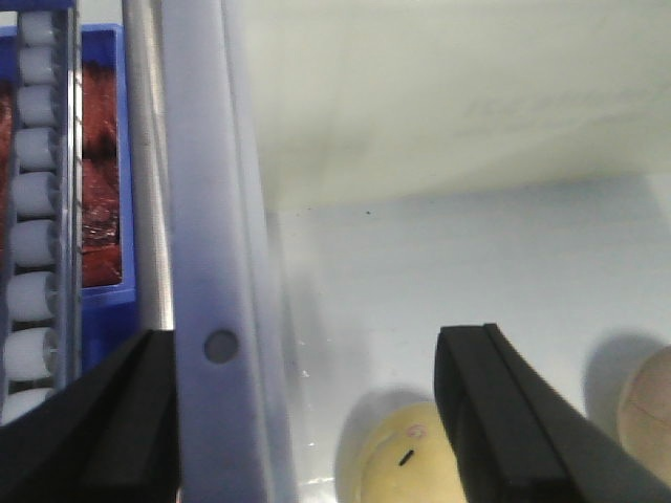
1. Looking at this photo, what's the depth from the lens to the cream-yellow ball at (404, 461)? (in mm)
241 mm from the camera.
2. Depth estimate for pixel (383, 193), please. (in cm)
Maybe 33.8 cm.
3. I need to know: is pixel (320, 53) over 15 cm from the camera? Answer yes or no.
yes
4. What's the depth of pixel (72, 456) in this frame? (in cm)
Pixel (72, 456) sits about 7.3 cm away.
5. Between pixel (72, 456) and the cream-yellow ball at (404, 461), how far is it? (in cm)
About 19.9 cm apart.
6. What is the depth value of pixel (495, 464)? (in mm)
Its depth is about 75 mm.
